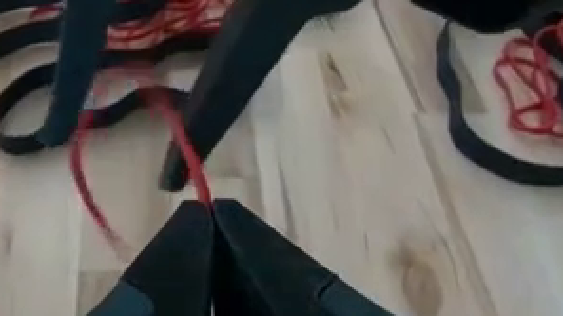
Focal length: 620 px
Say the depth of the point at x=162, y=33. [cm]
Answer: About 35.2cm.
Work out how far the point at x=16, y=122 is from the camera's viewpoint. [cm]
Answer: About 30.4cm.
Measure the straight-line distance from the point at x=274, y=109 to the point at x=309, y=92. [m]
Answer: About 0.024m.
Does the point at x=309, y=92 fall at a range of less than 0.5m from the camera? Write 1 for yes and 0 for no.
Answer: 1
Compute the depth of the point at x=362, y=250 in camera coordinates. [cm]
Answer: About 30.1cm.
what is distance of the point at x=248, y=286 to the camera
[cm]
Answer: About 7.8cm.
